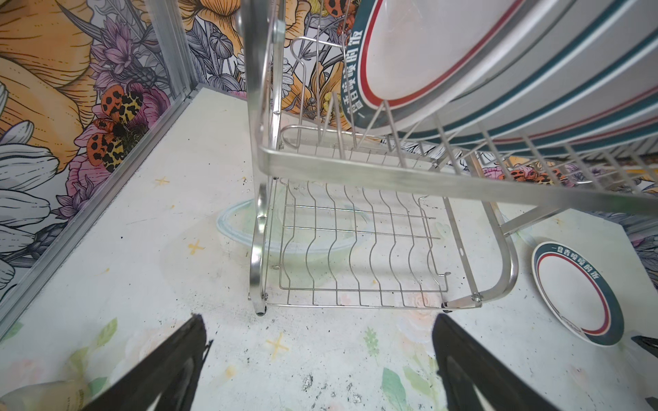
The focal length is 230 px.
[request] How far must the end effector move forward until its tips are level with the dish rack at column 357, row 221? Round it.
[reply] 32 cm
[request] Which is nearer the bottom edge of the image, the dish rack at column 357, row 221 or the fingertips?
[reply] the fingertips
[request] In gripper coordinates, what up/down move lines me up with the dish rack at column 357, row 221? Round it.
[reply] down: 15 cm
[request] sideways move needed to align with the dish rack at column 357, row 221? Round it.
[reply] right: 7 cm
